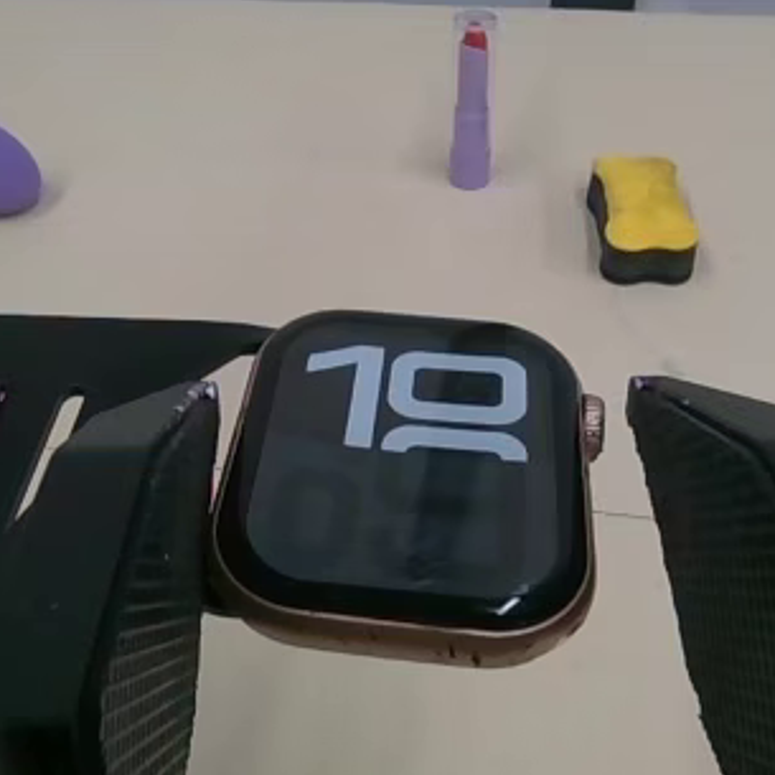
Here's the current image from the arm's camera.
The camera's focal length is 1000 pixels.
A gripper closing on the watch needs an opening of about 3.4 cm.
